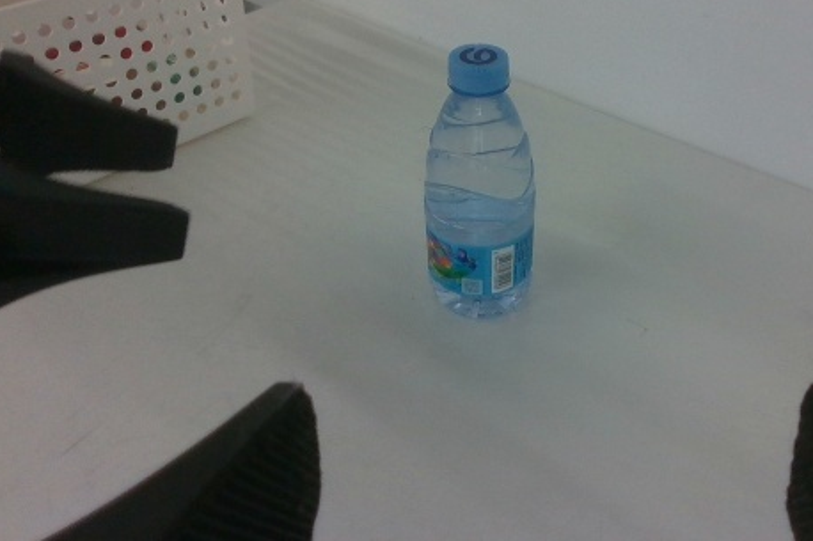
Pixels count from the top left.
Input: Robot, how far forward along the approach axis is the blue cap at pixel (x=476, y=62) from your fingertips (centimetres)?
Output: 30.7
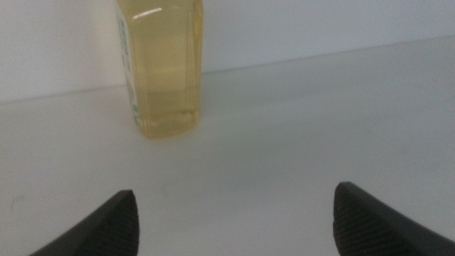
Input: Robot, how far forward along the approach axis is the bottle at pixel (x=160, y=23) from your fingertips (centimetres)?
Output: 16.4
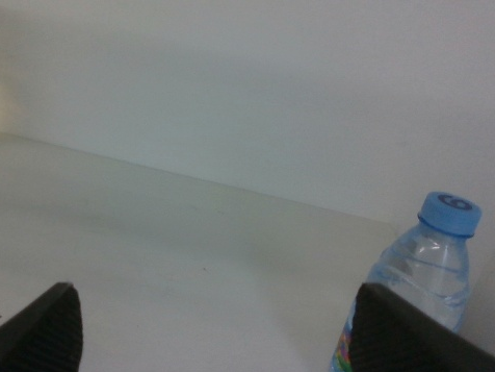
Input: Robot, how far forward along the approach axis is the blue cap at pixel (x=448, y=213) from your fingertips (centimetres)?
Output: 13.5
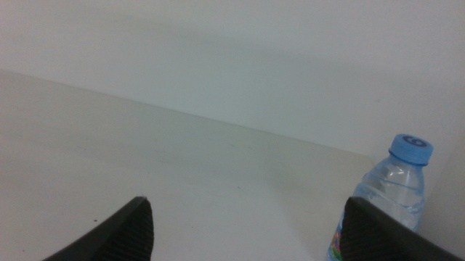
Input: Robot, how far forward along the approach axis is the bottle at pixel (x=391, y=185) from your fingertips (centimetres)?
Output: 14.0
